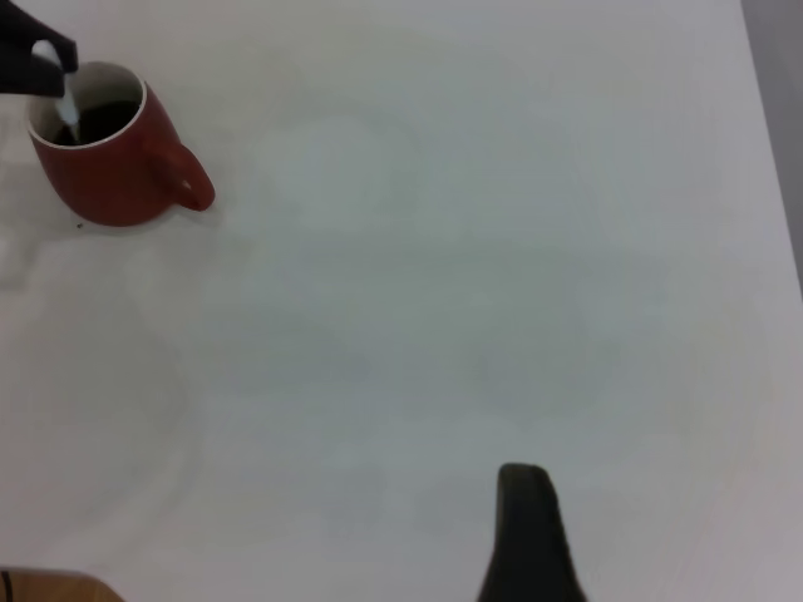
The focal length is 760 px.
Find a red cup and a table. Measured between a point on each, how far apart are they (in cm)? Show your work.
Red cup: pixel (106, 156), depth ≈ 50.9 cm
Table: pixel (477, 251), depth ≈ 56.5 cm
Offset in the image plane ≈ 25.9 cm
Depth offset = 56.5 - 50.9 = 5.6 cm
Straight-line distance = √(offset in the image plane² + depth offset²) = √(25.9² + 5.6²) = 26.5 cm
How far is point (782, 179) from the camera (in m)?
0.712
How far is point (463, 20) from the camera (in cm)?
68.3
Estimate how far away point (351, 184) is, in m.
0.596
